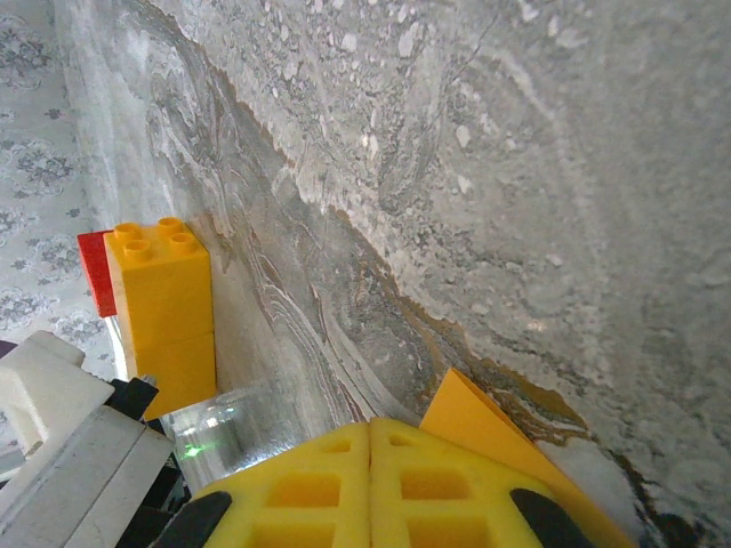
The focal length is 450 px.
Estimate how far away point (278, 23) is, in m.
0.097
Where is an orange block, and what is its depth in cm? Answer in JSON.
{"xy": [463, 416], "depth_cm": 7.4}
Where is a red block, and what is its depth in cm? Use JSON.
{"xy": [93, 250], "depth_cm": 32.0}
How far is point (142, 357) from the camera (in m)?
0.176
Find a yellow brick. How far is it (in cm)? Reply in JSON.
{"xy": [158, 263], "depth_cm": 16.2}
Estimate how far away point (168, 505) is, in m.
0.188
